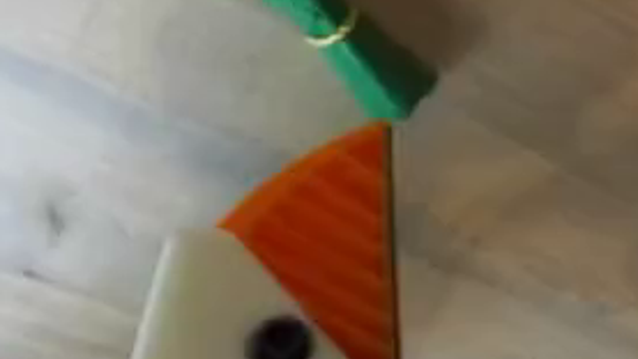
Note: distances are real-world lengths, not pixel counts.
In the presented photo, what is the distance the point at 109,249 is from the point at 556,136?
0.19 m

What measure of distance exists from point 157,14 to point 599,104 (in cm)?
18.1

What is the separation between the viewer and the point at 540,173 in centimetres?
34.9

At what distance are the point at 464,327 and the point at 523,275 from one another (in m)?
0.04

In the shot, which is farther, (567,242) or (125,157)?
(567,242)

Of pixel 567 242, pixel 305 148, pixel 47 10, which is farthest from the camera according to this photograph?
pixel 567 242

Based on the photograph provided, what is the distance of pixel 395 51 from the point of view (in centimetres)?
32.2

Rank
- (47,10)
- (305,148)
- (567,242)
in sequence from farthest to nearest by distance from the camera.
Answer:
(567,242), (305,148), (47,10)

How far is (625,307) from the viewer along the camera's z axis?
1.232ft

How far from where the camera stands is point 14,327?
34.1cm

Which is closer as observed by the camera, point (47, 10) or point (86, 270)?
point (47, 10)

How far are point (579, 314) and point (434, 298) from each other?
0.07 metres

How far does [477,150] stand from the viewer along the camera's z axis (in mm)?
342

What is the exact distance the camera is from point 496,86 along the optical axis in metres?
0.33

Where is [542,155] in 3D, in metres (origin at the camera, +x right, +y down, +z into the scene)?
(0.094, -0.010, 0.346)

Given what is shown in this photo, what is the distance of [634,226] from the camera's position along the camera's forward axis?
1.191 feet

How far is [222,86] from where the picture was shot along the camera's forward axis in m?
0.32

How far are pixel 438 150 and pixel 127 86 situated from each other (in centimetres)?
12.4

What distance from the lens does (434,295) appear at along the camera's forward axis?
1.183 ft

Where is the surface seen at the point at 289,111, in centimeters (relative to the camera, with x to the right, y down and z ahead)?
(-1.1, -2.6, 32.6)

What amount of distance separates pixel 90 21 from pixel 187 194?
0.242 feet

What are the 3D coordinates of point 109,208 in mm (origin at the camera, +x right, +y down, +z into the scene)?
(-80, 11, 330)
